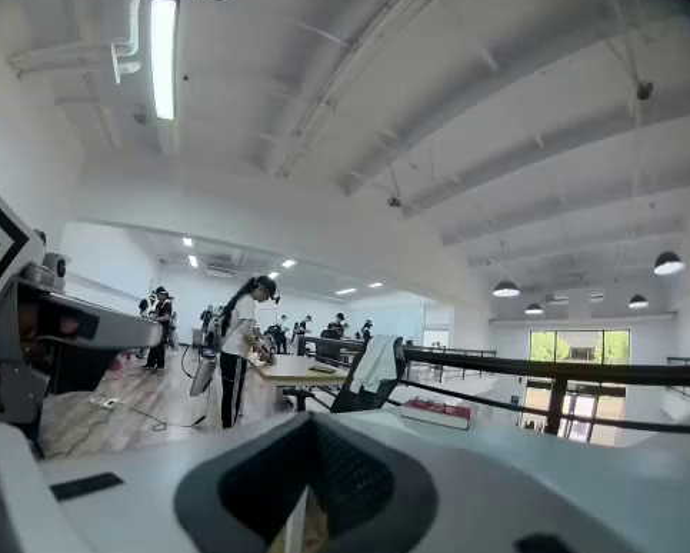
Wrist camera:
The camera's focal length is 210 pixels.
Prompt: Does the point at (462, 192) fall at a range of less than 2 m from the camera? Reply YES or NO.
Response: NO.

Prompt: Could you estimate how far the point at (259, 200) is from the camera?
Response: Around 3.09 m.

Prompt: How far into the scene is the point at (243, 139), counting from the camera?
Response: Around 2.59 m.

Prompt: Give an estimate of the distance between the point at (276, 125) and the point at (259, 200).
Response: Around 1.11 m.

